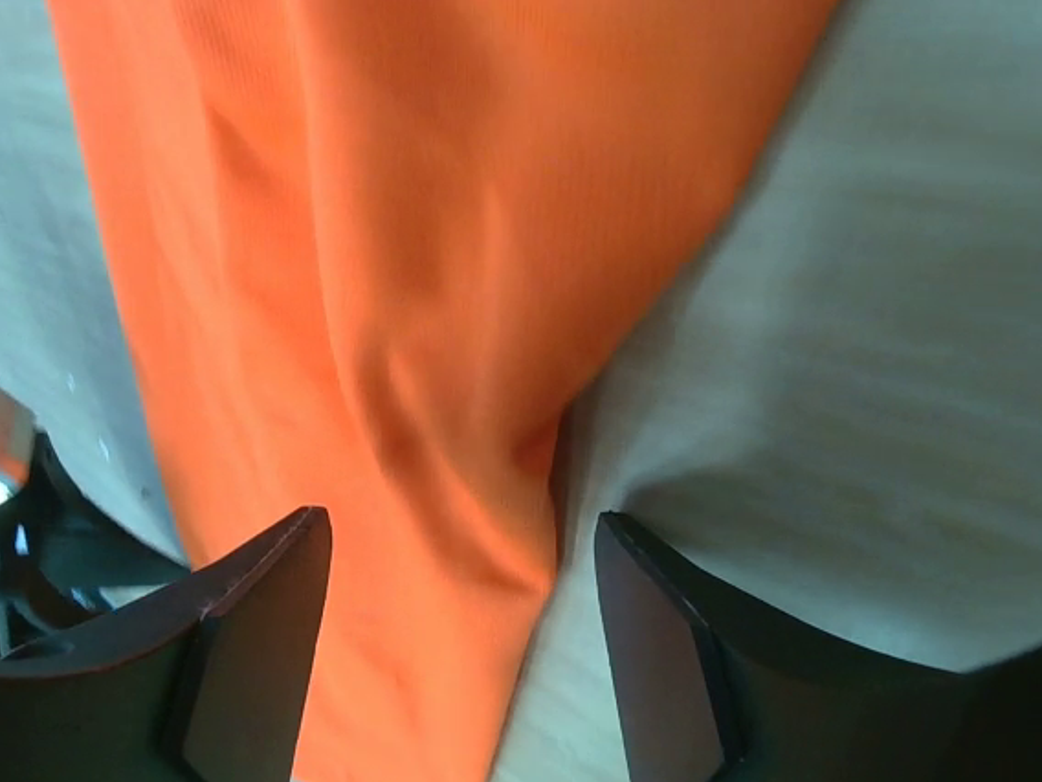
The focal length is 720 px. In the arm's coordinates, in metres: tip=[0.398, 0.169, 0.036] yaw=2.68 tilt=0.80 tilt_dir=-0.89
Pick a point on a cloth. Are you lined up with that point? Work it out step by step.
Cloth: at (389, 219)
Going straight down, the gripper lands at: (487, 505)
Offset right in the picture ≈ -0.021 m
Offset up in the picture ≈ 0.058 m
Picture right, in the arm's axes = (cos(yaw), sin(yaw)) = (cos(2.68), sin(2.68)) = (-0.895, 0.445)
Picture up, in the arm's axes = (-sin(yaw), cos(yaw)) = (-0.445, -0.895)
Move = offset right × picture right + offset up × picture up = -0.021 × (-0.895, 0.445) + 0.058 × (-0.445, -0.895) = (-0.007, -0.061) m
New position = tip + move = (0.398, 0.169) + (-0.007, -0.061) = (0.391, 0.108) m
Length of the move = √((-0.007)² + (-0.061)²) = 0.061 m
Lined up (within 0.02 m)? 0.061 ≥ 0.02, so no
